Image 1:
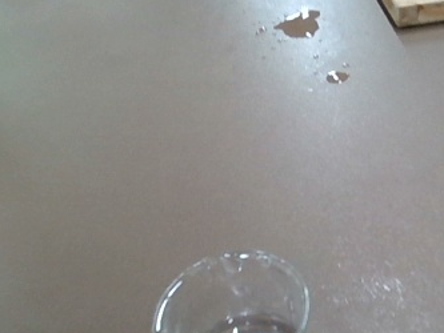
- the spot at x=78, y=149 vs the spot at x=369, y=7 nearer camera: the spot at x=78, y=149
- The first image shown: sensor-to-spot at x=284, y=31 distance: 0.430 metres
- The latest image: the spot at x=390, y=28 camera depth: 0.399 metres
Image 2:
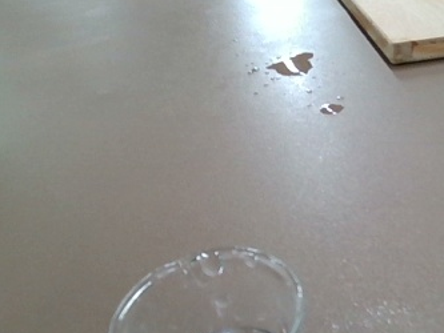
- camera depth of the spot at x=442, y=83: 0.346 metres
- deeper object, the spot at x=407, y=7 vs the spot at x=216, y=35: the spot at x=216, y=35
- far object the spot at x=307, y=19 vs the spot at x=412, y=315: the spot at x=307, y=19
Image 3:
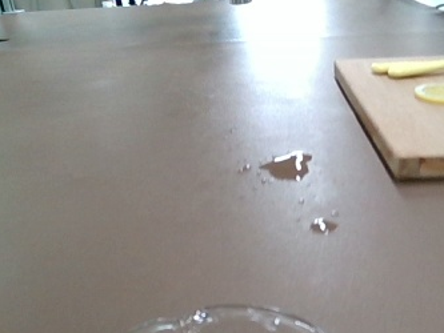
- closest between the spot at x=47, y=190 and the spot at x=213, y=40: the spot at x=47, y=190
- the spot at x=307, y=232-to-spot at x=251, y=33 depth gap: 0.690 metres
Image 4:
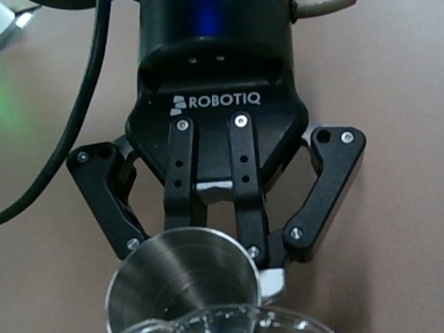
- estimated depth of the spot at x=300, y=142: 0.238 metres
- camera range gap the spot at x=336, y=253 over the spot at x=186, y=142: 0.070 metres
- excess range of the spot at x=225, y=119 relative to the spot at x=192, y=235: 0.065 metres
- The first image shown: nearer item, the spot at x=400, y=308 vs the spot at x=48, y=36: the spot at x=400, y=308
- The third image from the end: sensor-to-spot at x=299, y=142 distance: 0.311 metres
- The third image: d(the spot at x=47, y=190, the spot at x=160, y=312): 0.183 metres
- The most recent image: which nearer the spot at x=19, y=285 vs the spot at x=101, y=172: the spot at x=101, y=172
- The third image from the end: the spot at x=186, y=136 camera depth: 0.348 metres
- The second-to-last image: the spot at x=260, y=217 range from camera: 0.313 metres
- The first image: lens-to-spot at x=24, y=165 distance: 0.349 metres
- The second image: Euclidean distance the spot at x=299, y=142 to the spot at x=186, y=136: 0.079 metres
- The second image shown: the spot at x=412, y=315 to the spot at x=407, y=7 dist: 0.345 metres
